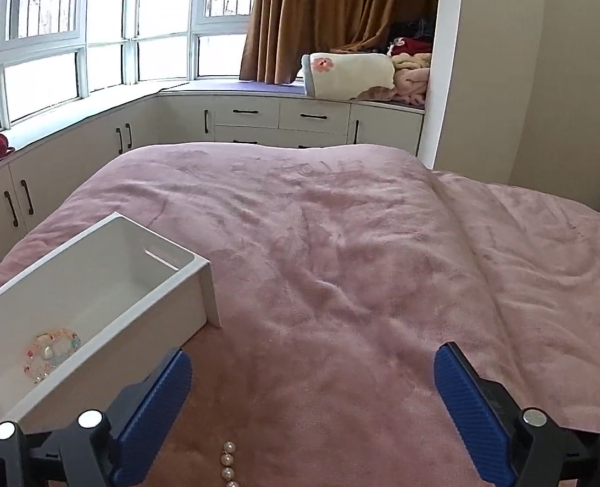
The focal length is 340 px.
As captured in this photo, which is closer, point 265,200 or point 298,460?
point 298,460

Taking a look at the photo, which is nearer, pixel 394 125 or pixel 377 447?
pixel 377 447

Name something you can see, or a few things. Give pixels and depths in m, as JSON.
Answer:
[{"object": "box", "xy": [201, 294], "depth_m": 0.359}, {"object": "pink blanket", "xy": [369, 247], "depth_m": 0.463}]

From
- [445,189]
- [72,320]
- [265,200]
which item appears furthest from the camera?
[445,189]

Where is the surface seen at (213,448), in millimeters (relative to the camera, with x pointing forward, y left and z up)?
(263, 82, -188)

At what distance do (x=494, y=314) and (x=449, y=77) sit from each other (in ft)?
3.77

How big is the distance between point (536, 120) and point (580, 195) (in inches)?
20.81

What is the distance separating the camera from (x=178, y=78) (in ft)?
7.12

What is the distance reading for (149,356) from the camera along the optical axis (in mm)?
310

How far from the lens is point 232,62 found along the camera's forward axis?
2.10 metres

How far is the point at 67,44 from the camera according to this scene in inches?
55.20

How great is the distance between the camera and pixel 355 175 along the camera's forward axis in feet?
2.16

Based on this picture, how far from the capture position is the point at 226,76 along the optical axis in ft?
7.02

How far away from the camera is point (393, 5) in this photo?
1.56 metres

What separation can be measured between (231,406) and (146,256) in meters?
0.22

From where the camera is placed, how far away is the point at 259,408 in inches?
11.70

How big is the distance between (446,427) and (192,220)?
0.49m

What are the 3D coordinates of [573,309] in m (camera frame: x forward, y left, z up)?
(0.412, -0.448, -0.105)
